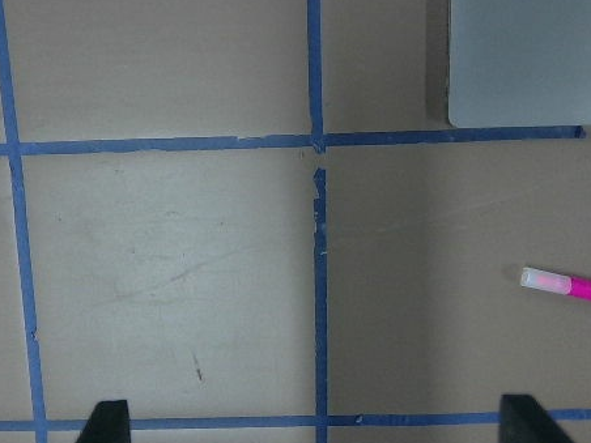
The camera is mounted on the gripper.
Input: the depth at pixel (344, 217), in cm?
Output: 48.4 cm.
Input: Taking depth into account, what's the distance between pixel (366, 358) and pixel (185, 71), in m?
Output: 0.276 m.
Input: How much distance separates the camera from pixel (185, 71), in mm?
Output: 453 mm.
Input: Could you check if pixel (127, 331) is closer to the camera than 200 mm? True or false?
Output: False.
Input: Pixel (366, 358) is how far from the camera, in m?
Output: 0.512 m.
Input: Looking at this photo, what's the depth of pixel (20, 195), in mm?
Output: 469 mm.
